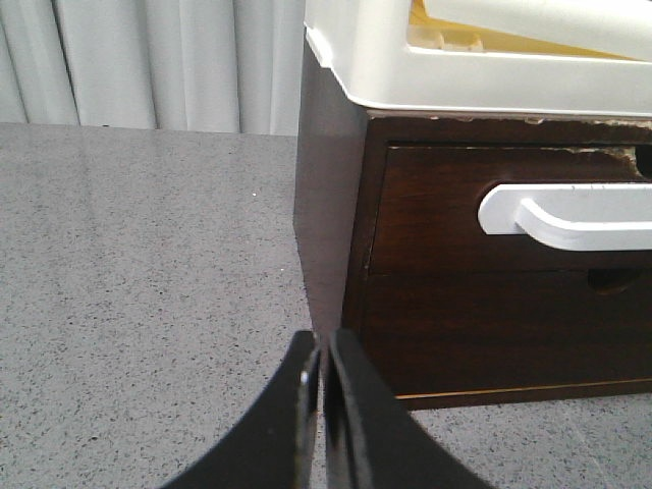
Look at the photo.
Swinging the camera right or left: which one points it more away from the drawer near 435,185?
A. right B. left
B. left
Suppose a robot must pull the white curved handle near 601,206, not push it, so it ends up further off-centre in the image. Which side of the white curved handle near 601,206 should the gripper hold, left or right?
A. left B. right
B. right
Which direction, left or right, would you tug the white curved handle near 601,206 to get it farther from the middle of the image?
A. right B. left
A. right
